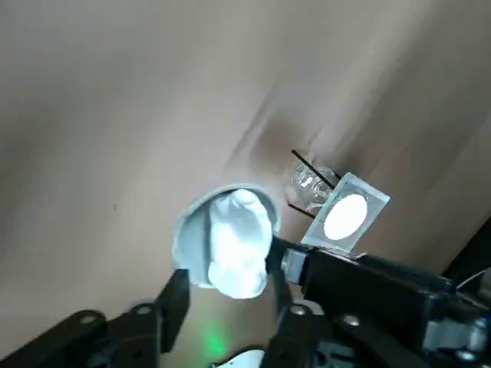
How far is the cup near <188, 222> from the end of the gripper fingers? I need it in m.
0.052 m.
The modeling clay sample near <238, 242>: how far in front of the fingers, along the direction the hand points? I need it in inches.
0.9 in.
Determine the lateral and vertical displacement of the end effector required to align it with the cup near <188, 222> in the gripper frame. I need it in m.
Left: 0.029 m / up: 0.025 m.
